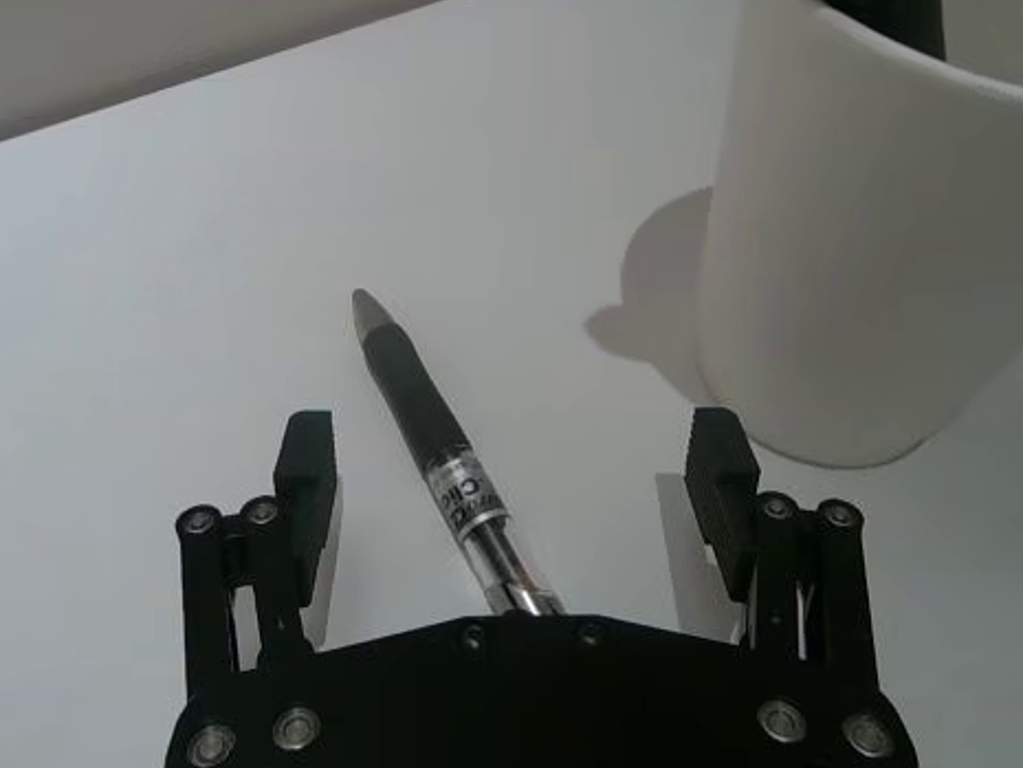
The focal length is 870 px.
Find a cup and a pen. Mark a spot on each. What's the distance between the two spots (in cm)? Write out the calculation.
Cup: at (927, 258), depth: about 13.9 cm
Pen: at (436, 441), depth: about 19.1 cm
Offset in the image plane: about 9.1 cm
Depth offset = 19.1 - 13.9 = 5.2 cm
Total distance = sqrt(offset in the image plane^2 + depth offset^2) = sqrt(9.1^2 + 5.2^2) = 10.5 cm
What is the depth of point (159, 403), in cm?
20.8
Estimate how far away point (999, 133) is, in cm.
11.5
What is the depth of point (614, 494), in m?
0.194
